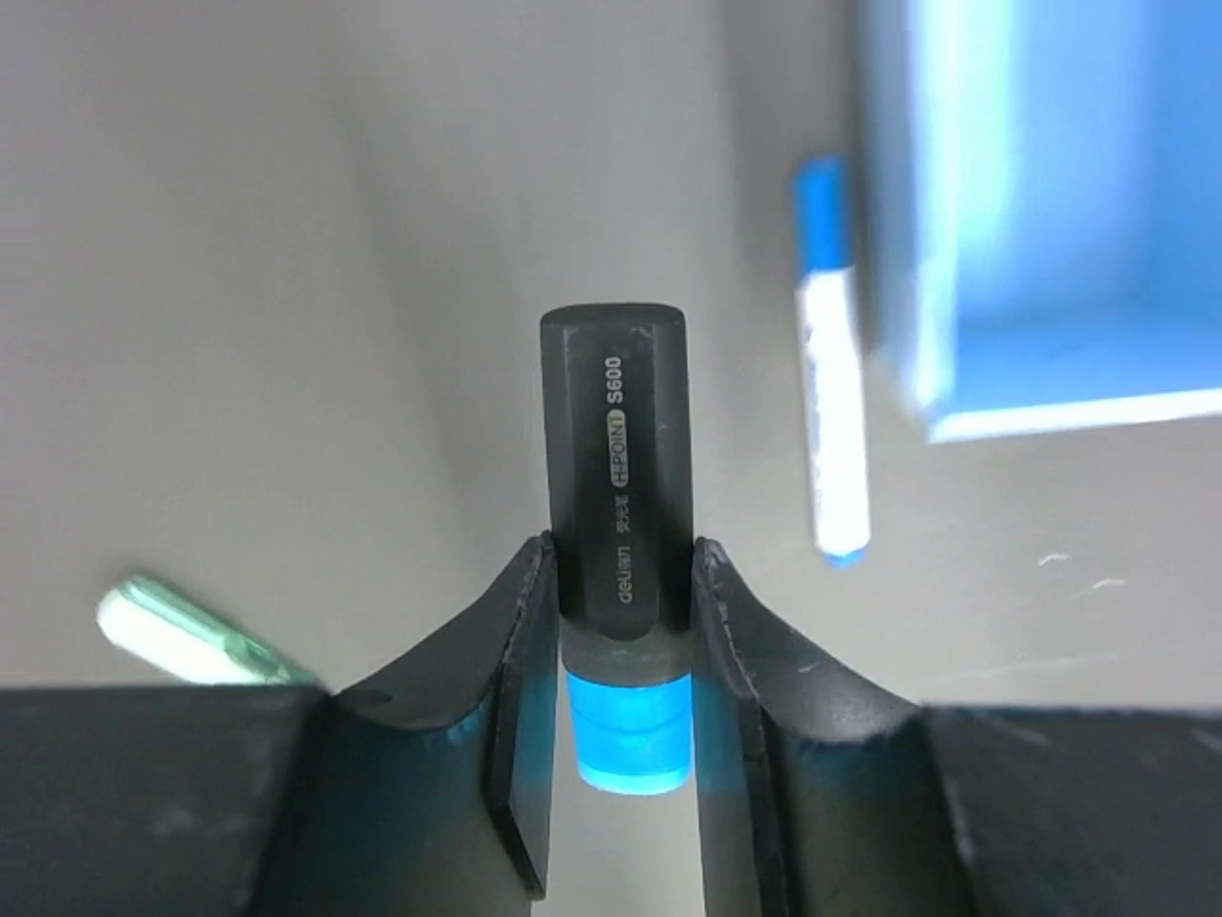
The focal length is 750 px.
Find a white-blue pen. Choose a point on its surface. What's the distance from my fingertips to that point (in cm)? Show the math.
Where the fingertips would meet: pixel (625, 556), depth ≈ 14.9 cm
White-blue pen: pixel (821, 201), depth ≈ 20.5 cm
Ahead = object depth - fingertip depth = 20.5 - 14.9 = 5.6 cm
Right of the fingertips ≈ 5.4 cm
Down from the fingertips ≈ -9.0 cm
Straight-line distance = sqrt(ahead^2 + right^2 + down^2) = sqrt(5.6^2 + 5.4^2 + (-9.0)^2) = 11.9 cm
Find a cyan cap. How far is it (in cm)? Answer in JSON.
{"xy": [631, 730], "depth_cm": 13.8}
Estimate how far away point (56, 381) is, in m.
0.249
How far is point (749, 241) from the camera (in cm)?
21.7
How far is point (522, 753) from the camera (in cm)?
8.8
